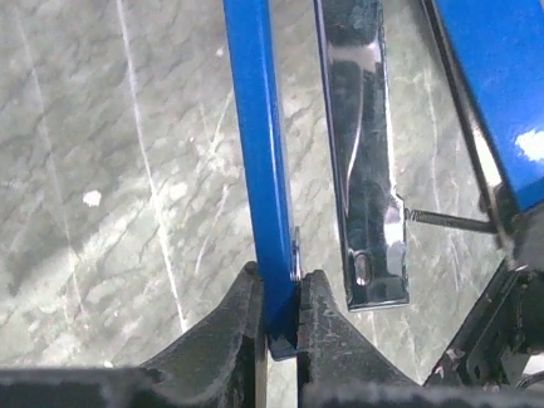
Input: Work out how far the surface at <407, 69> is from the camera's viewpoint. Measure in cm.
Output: 37.4
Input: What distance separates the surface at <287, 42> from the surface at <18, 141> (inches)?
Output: 6.0
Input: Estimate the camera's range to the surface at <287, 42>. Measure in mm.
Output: 302
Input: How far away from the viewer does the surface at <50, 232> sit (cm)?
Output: 21.6
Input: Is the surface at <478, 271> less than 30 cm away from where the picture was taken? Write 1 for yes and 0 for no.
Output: 0
